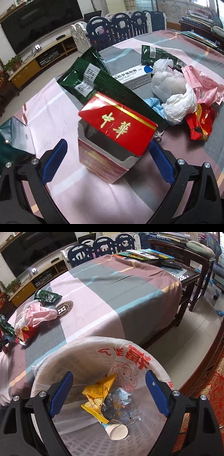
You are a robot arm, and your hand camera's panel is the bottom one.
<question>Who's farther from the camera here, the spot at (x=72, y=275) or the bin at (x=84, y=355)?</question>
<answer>The spot at (x=72, y=275).</answer>
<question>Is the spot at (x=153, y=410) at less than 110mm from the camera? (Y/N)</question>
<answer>N.</answer>
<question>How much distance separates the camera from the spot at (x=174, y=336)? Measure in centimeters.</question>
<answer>65.6cm.</answer>
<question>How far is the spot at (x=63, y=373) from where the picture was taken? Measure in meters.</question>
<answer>0.227m.</answer>
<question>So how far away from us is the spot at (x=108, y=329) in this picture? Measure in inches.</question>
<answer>9.2in.</answer>
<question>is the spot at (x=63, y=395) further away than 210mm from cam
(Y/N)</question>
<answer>N.</answer>
